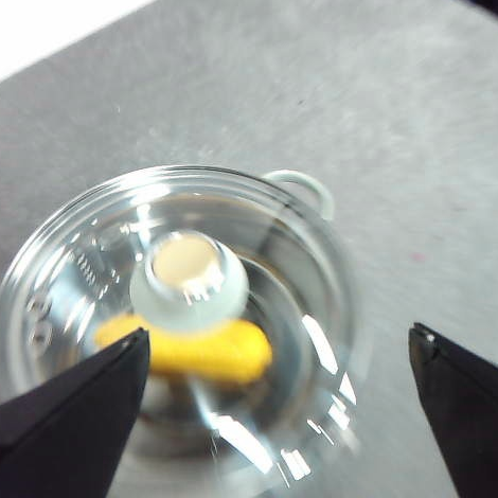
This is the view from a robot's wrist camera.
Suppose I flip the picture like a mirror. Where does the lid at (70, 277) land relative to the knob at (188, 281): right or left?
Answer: Right.
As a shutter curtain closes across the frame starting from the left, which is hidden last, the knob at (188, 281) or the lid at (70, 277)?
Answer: The knob.
